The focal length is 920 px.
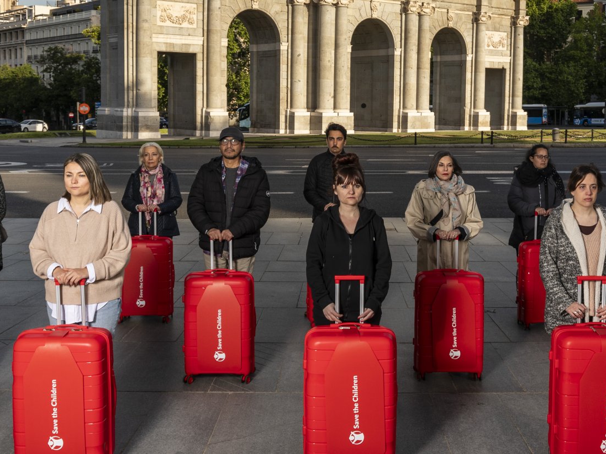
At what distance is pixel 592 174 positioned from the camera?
19.0 feet

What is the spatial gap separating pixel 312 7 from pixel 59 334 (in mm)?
51366

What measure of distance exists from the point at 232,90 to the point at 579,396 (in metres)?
67.9

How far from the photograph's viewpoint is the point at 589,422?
490 cm

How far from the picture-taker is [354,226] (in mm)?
5736

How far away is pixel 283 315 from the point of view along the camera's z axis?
349 inches

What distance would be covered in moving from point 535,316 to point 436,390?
7.07 feet

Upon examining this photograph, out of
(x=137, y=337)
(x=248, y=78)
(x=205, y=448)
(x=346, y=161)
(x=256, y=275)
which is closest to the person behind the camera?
(x=205, y=448)

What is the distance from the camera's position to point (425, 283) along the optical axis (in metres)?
6.58

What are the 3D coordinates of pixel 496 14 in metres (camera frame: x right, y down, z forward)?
(13.41, -14.75, 63.69)

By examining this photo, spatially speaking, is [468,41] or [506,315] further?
[468,41]

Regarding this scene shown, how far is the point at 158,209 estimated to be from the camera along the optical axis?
8873mm

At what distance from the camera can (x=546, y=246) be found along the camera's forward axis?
588 centimetres

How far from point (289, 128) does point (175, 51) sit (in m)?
8.30

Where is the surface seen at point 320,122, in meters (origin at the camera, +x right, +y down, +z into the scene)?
(1.01, -6.12, 54.09)

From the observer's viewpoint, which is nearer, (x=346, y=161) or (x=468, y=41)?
(x=346, y=161)

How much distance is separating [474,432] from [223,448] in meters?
1.53

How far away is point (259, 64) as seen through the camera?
5549 centimetres

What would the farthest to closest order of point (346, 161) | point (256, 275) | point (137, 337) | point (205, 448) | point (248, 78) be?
1. point (248, 78)
2. point (256, 275)
3. point (137, 337)
4. point (346, 161)
5. point (205, 448)

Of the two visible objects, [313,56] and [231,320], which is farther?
[313,56]

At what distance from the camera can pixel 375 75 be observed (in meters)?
60.6

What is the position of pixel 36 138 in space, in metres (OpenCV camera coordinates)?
(-15.70, -5.24, 54.72)

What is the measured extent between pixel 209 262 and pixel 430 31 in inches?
2150
